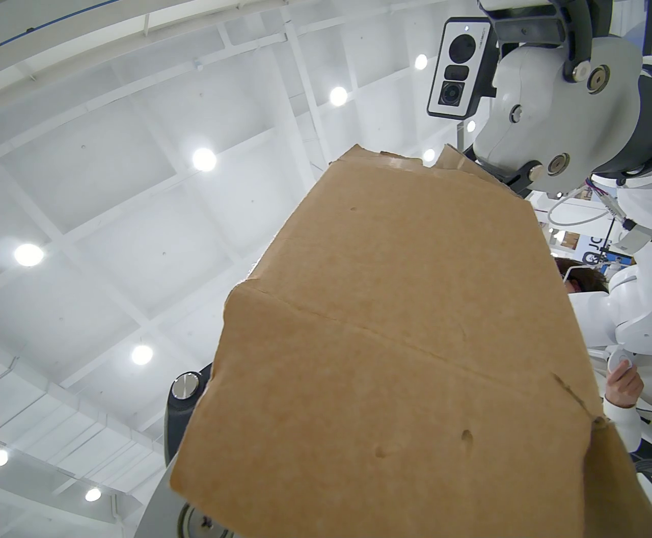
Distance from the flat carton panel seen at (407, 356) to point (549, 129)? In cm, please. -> 13 cm
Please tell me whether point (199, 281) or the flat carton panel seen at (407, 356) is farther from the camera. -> Point (199, 281)
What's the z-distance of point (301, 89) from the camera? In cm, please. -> 360 cm
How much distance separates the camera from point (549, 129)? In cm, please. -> 10 cm
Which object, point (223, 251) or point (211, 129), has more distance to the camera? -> Point (223, 251)
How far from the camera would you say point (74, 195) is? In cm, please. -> 329 cm
